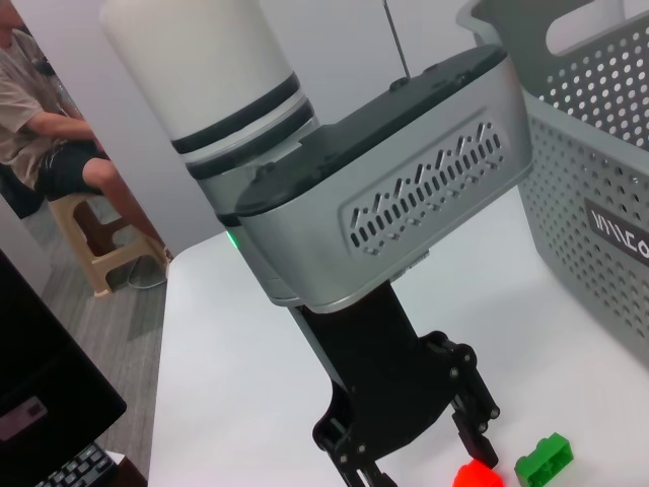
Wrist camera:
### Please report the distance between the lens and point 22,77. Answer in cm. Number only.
206.0

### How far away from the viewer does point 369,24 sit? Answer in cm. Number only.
71.9

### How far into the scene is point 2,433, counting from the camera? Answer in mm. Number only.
621

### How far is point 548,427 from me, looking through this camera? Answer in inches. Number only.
14.0

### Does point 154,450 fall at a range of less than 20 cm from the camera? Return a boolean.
false

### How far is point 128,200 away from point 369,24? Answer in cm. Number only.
163.9

